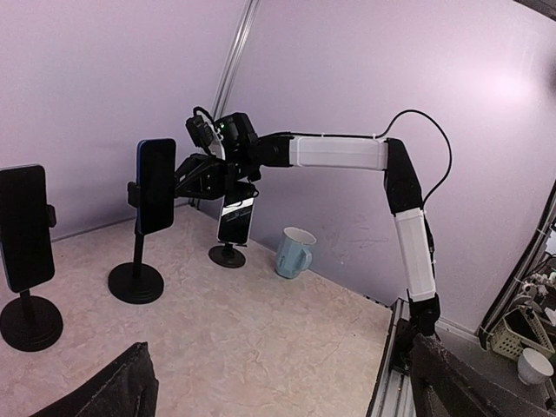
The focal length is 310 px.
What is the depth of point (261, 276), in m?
0.730
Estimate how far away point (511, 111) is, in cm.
60.2
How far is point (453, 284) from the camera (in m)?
0.747
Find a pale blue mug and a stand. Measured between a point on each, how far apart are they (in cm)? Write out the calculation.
Pale blue mug: pixel (294, 255), depth ≈ 72.3 cm
Stand: pixel (224, 255), depth ≈ 74.9 cm
Offset across the image ≈ 17.1 cm
Depth offset = 74.9 - 72.3 = 2.6 cm
Straight-line distance = sqrt(offset across the image^2 + depth offset^2) = sqrt(17.1^2 + 2.6^2) = 17.3 cm
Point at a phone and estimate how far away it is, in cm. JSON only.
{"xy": [26, 245], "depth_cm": 27.1}
